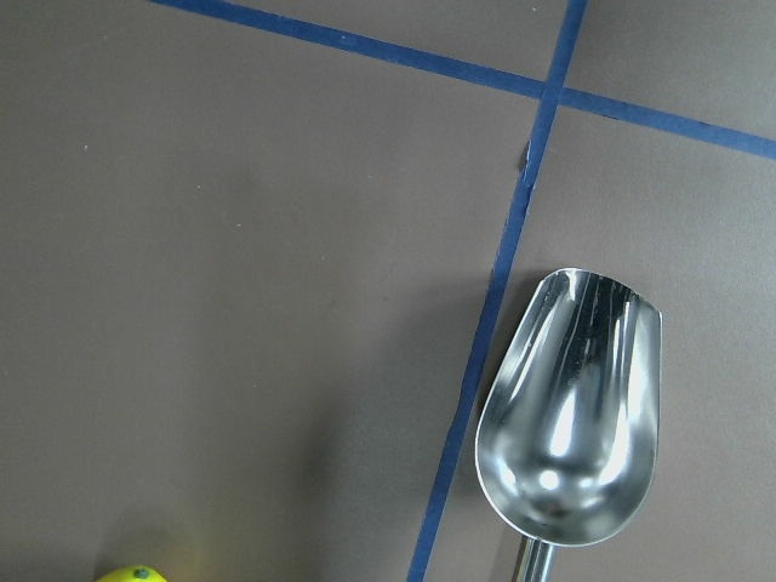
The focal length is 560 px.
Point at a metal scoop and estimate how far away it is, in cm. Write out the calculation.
Location: (566, 431)
Edge pixels: (563, 545), (571, 270)
Span in the image = √((571 − 563)² + (545 − 270)²) = 275 px
Actual span ≈ 15.1 cm
Distance from the camera = focal length × actual span ÷ span in the image = 560 × 15.1 ÷ 275 = 30.7 cm
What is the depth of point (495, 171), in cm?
32.4
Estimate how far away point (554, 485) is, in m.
0.317
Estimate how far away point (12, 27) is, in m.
0.327
